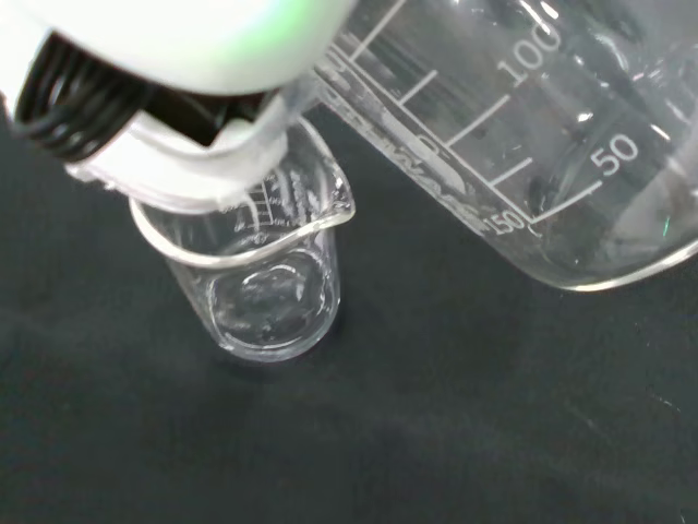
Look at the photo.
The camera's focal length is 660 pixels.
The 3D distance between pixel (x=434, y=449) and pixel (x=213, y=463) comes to 9 centimeters.
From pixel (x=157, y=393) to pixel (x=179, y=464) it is 3 centimeters.
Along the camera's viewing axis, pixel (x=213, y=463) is 27 centimeters out.
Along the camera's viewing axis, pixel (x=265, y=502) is 26 centimeters out.
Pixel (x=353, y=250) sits 32 centimeters from the camera.
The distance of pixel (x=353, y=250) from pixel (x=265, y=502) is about 12 centimeters.
